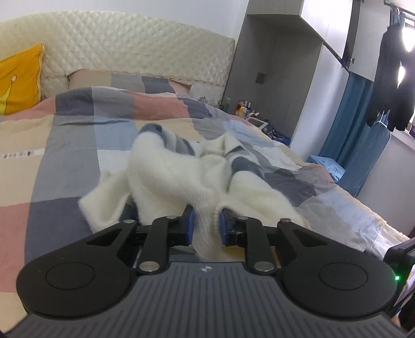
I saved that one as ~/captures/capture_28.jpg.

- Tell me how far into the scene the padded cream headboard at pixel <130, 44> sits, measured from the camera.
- 81.7 cm
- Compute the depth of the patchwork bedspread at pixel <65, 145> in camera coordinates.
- 42.2 cm
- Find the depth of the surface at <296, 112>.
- 125.5 cm
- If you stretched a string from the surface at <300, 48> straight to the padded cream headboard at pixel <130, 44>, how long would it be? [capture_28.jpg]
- 113.3 cm
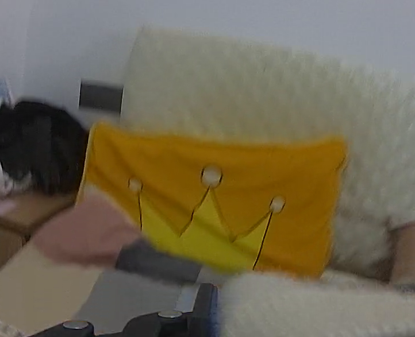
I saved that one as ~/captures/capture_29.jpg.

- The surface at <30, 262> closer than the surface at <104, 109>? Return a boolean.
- true
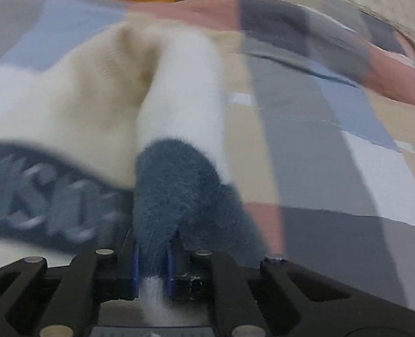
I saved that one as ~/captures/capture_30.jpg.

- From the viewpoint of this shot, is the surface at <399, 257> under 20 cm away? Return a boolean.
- false
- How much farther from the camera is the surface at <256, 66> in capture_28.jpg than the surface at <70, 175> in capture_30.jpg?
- 104.6 cm
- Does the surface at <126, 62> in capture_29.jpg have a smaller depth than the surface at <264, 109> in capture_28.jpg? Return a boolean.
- true
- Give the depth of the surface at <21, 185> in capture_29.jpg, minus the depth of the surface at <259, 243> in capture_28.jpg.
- 105.4 cm
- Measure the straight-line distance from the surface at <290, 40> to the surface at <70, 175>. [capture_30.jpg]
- 58.4 cm
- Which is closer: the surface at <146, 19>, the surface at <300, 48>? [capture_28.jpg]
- the surface at <146, 19>
